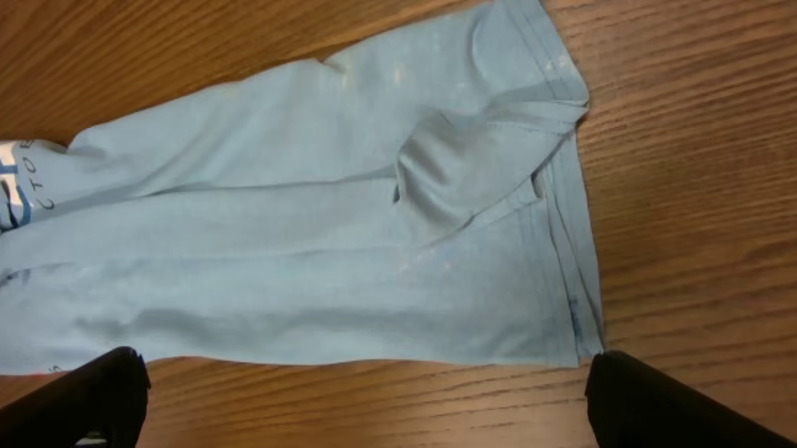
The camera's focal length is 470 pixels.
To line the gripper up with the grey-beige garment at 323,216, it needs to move 0.029 m left.
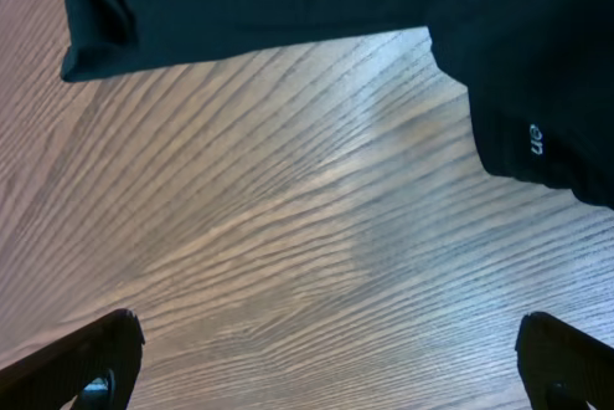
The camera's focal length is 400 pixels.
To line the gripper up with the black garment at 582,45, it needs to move 0.080 m right.
